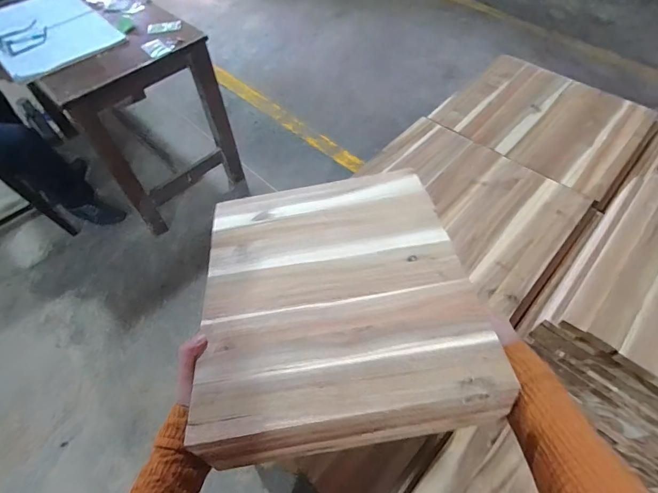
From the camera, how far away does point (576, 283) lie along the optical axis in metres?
0.55

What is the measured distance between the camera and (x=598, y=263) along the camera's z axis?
55.8cm

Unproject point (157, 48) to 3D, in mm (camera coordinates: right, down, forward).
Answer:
(-578, -670, 1286)

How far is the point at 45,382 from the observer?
1.36m

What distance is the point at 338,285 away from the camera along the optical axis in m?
0.51

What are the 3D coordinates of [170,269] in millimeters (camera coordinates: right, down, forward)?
(-698, 100, 1673)

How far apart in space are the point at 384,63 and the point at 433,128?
5.670 ft

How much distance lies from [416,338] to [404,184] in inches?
11.06

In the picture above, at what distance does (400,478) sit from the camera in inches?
26.48

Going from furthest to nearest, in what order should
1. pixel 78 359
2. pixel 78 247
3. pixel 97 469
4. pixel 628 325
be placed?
pixel 78 247, pixel 78 359, pixel 97 469, pixel 628 325

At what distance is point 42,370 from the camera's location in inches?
54.11

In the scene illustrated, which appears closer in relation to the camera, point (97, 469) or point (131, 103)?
point (97, 469)

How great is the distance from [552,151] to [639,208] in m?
0.26

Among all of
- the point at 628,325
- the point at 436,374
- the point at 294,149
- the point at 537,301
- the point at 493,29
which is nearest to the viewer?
the point at 436,374

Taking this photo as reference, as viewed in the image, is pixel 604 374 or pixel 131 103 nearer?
pixel 604 374

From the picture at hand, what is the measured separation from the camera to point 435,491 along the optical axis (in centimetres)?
65.5

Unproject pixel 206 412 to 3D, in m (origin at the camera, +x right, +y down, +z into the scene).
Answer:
(-0.132, 0.178, 0.410)

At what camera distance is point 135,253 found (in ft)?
5.55

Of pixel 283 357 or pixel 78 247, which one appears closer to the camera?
pixel 283 357

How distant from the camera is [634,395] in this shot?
1.716ft

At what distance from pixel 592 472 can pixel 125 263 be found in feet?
5.64

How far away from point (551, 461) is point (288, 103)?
2273 millimetres

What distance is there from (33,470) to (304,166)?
1.52 meters
